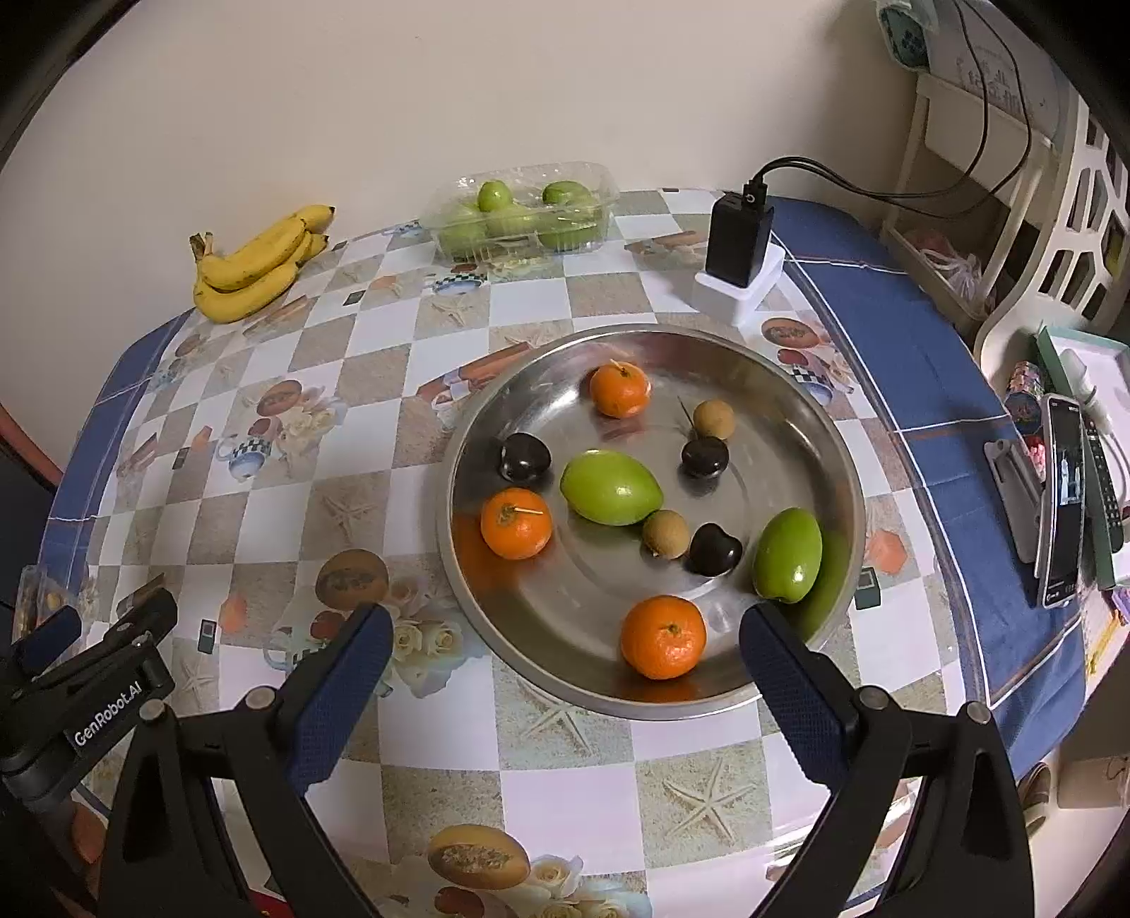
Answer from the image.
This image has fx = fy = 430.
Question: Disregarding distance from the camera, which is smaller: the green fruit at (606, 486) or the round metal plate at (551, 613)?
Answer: green fruit

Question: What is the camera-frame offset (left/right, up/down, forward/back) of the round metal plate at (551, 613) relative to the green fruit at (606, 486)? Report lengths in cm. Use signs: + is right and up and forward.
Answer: [-2.8, -6.7, +0.1]

